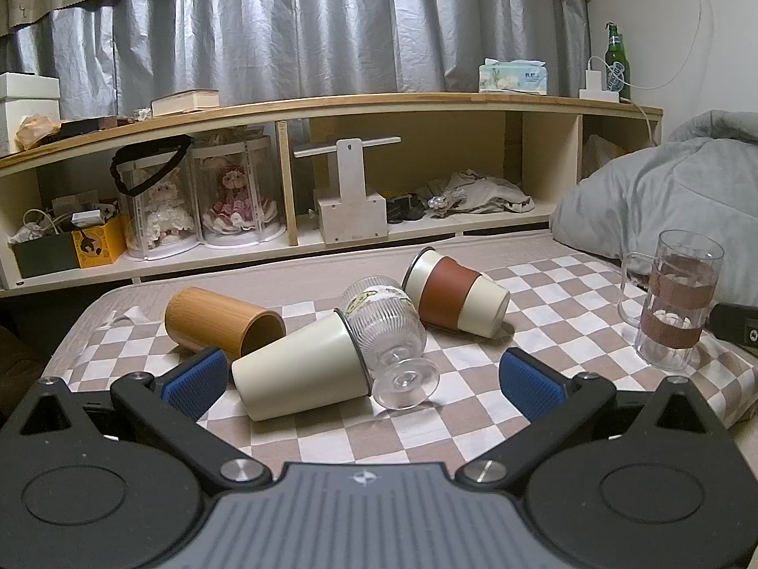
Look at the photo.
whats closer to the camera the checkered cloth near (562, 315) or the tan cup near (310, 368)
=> the tan cup
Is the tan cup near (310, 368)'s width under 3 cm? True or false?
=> false
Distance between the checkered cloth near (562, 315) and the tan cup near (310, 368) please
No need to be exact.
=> approximately 0.31 m
